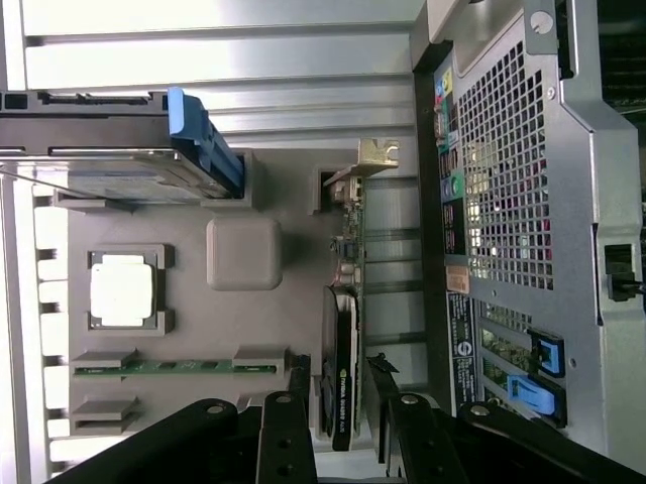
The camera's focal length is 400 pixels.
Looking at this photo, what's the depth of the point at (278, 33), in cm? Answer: roughly 30.0cm
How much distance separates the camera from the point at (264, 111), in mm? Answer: roughly 300mm
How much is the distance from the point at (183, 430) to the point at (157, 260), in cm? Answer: roughly 21.1cm
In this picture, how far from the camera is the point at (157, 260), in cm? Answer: roughly 27.9cm
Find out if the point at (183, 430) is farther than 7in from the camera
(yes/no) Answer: no
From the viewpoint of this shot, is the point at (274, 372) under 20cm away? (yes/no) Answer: no
